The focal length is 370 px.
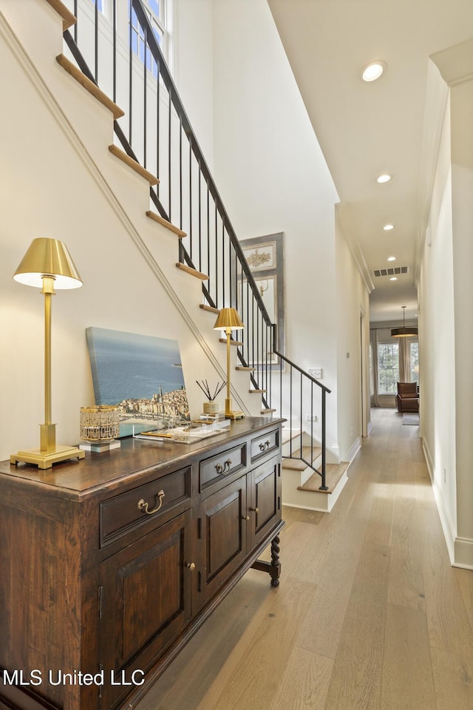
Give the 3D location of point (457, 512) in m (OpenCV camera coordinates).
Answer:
(1.41, 1.00, 2.36)

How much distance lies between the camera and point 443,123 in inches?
103

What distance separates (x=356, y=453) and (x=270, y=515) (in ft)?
12.2

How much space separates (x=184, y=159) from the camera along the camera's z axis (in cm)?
356

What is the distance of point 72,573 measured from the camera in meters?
0.93

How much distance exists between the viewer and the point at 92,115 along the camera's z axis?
1580mm

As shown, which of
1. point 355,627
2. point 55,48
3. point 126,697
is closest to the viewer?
point 126,697

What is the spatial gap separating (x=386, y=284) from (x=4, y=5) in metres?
7.71

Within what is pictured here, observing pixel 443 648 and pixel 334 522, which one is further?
pixel 334 522

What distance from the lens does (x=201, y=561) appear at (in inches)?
56.2

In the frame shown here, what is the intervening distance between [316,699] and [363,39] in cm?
321

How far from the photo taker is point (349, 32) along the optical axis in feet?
6.84

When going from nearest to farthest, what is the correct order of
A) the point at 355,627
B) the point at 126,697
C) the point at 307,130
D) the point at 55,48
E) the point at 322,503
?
the point at 126,697, the point at 55,48, the point at 355,627, the point at 322,503, the point at 307,130

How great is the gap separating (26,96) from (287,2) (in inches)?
59.8

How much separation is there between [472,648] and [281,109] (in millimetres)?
5369

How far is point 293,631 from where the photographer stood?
1749mm

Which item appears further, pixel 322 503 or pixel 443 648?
pixel 322 503

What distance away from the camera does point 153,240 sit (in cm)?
191

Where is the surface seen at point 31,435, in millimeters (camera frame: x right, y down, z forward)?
(-711, 278, 1287)

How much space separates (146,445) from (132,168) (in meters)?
1.31

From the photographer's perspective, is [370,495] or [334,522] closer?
[334,522]

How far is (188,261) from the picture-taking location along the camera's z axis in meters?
2.35

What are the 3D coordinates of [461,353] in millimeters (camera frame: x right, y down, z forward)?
(1450, -7, 2391)
